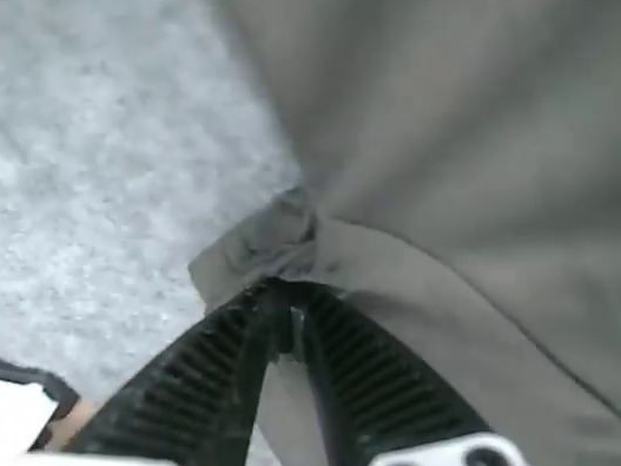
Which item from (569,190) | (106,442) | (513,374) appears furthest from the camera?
(513,374)

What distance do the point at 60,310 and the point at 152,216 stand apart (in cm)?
4.2

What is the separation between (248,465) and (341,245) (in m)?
0.090

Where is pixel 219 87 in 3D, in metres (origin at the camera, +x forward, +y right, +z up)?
(0.102, -0.017, 0.028)

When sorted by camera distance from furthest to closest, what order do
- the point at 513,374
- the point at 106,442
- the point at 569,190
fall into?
the point at 513,374
the point at 569,190
the point at 106,442

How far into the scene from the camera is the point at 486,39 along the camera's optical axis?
9.4cm

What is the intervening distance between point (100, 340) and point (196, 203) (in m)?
0.054

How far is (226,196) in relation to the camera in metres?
0.115

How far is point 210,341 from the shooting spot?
106 mm

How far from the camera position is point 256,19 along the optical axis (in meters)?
0.094

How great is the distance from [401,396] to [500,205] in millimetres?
43

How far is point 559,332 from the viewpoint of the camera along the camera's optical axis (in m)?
0.124

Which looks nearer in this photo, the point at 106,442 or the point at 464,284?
the point at 106,442

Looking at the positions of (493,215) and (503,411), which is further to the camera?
(503,411)

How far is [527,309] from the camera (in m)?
0.122

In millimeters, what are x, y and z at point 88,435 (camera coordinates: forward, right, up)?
(85, -34, -31)

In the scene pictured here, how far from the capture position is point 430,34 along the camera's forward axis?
0.094 m

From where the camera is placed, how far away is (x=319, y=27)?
0.312ft

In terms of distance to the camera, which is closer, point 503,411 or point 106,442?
point 106,442

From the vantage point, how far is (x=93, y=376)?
0.153 metres

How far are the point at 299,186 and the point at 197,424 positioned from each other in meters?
0.050

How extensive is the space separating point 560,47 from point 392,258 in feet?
0.173

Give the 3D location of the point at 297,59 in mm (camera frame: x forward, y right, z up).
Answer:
(99, -2, 32)
